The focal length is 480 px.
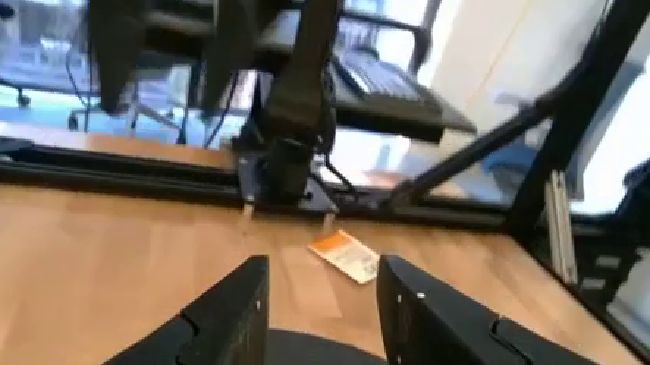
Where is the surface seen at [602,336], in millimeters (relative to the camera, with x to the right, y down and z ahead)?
(307, 172, 553)

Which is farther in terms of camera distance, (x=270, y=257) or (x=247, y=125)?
(x=247, y=125)

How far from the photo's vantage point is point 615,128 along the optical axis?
267.5 cm

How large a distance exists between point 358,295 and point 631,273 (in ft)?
1.853

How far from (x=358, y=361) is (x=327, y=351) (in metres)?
0.028

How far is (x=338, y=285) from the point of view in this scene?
1.655ft

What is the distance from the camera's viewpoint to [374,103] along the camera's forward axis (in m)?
0.951

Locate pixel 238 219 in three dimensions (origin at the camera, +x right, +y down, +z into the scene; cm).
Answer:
(-10.6, 4.4, 56.6)

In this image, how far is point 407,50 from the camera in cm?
341.4

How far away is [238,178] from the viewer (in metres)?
0.622

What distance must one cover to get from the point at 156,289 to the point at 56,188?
20.3 cm

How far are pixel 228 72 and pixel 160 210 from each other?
402 mm

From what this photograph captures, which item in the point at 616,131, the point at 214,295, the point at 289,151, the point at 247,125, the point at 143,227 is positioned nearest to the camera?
the point at 214,295

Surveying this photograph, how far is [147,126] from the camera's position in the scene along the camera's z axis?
2.507m

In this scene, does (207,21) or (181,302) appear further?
(207,21)

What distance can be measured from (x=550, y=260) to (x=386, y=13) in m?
2.949

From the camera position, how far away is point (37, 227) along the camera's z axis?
44.8 centimetres

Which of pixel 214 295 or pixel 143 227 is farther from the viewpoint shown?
pixel 143 227

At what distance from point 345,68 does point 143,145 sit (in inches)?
22.69

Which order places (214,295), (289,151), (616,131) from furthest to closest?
1. (616,131)
2. (289,151)
3. (214,295)

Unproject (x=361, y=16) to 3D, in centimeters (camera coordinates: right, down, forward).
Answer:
(24.2, -114.4, 332.6)

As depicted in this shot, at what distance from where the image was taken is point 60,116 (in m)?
2.430

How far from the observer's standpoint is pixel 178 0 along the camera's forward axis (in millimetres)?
884
